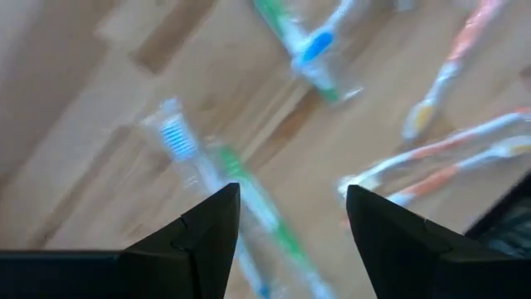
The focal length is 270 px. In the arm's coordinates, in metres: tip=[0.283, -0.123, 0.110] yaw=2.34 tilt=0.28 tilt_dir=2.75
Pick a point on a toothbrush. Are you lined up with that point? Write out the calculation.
Toothbrush: at (423, 113)
Spot straight below the gripper: (247, 146)
Error right in the picture ≈ 0.145 m
Error up in the picture ≈ 0.023 m
Picture right, in the arm's axes = (cos(yaw), sin(yaw)) = (cos(2.34), sin(2.34)) = (-0.696, 0.718)
Picture up, in the arm's axes = (-sin(yaw), cos(yaw)) = (-0.718, -0.696)
Move = error right × picture right + error up × picture up = 0.145 × (-0.696, 0.718) + 0.023 × (-0.718, -0.696) = (-0.117, 0.088) m
New position = tip + move = (0.283, -0.123) + (-0.117, 0.088) = (0.166, -0.035) m
Distance to move = √((-0.117)² + 0.088²) = 0.146 m
Lined up (within 0.02 m)? 0.146 ≥ 0.02, so no
